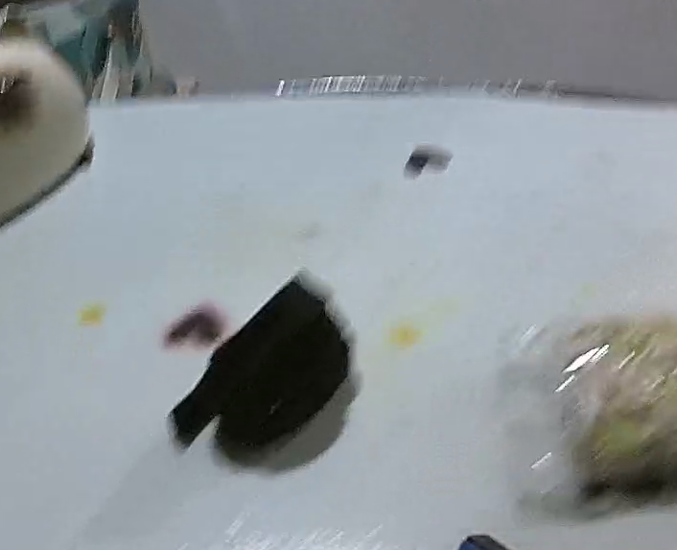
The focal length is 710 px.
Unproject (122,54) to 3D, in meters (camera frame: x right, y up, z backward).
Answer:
(-0.327, 0.354, -1.051)

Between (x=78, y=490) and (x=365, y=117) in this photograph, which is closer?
(x=78, y=490)

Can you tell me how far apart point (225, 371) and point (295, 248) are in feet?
0.446

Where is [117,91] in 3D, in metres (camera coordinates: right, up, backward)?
(-0.330, 0.288, -1.037)

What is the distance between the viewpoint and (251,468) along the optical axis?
278 millimetres

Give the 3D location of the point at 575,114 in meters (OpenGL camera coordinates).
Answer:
(0.179, 0.122, -0.506)

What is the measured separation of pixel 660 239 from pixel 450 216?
12.5cm

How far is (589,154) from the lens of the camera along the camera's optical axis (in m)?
0.462

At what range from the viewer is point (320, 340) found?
11.24 inches

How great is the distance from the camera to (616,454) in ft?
0.826

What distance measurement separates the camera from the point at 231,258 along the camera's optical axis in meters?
0.391

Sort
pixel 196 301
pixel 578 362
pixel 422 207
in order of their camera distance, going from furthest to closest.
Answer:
pixel 422 207 > pixel 196 301 > pixel 578 362

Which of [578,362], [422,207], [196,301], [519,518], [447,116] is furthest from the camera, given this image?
[447,116]

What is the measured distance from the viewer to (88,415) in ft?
1.003

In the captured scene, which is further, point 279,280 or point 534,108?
point 534,108

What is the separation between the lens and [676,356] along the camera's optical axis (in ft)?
0.898

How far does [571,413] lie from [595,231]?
160 mm

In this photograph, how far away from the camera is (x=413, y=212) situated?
16.36 inches

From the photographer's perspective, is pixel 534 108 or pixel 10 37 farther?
pixel 534 108

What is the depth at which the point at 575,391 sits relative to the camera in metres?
0.268

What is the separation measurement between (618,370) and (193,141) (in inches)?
13.77

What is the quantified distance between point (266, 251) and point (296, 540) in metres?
0.182

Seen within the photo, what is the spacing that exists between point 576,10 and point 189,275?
910 millimetres
